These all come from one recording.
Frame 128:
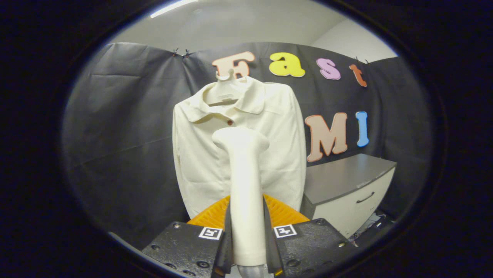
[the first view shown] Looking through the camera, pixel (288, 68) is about 62.0cm away.
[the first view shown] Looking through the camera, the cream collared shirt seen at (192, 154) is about 33.9cm away.
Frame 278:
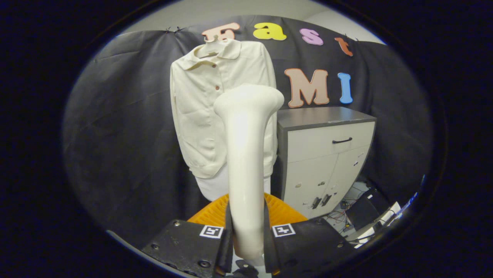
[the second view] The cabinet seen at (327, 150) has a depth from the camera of 44.7cm.
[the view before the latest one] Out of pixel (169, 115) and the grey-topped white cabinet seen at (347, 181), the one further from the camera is pixel (169, 115).
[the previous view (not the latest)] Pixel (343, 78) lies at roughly 61.3cm from the camera.
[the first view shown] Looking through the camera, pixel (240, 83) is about 34.5cm away.
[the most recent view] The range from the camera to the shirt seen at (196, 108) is 41.3cm.
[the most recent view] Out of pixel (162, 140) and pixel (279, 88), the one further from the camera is pixel (279, 88).
